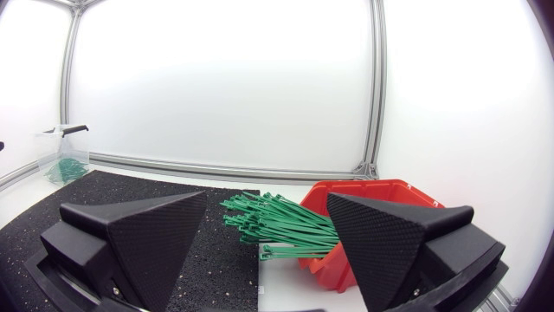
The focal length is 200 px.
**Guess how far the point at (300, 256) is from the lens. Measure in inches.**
It's about 8 inches away.

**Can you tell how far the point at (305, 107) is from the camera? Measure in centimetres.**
That's 60 centimetres.

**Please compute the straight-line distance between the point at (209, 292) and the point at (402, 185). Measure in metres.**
Somewhere around 0.37 metres.

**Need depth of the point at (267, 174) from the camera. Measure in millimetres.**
Approximately 603 millimetres.

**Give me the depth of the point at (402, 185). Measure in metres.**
That's 0.31 metres.

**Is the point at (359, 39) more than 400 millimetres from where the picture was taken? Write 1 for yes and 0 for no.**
1

